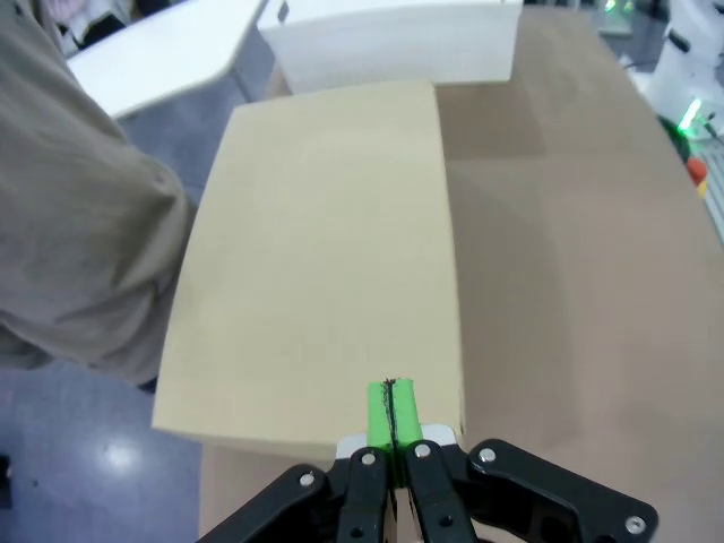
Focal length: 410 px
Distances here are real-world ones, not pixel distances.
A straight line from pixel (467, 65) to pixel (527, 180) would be 0.205 m long.
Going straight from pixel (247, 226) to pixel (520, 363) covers 0.266 m.
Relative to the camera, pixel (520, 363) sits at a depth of 0.353 m.
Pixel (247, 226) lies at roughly 0.310 m from the camera.
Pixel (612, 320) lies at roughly 0.353 m from the camera.
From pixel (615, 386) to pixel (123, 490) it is 1.565 m.
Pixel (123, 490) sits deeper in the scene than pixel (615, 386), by 0.866 m.
